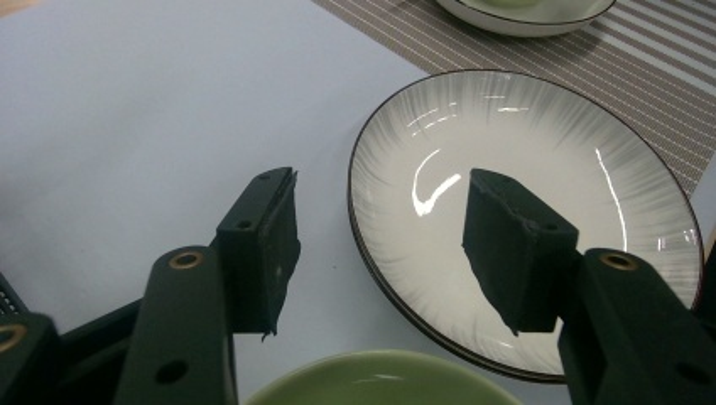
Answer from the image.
Tell me which of pixel (455, 210) and pixel (53, 39) is more distant from the lens. -> Pixel (53, 39).
I'm wondering how far pixel (455, 210) is from pixel (600, 383). -> Approx. 16 cm.
What depth would a depth sensor at the camera report for pixel (600, 383)? -> Approx. 6 cm.
What distance is pixel (657, 98) from the camera at? -> Approx. 29 cm.
What's the distance between pixel (527, 125) and pixel (53, 39)? -> Approx. 37 cm.
distance camera pixel (306, 151) -> Approx. 25 cm.
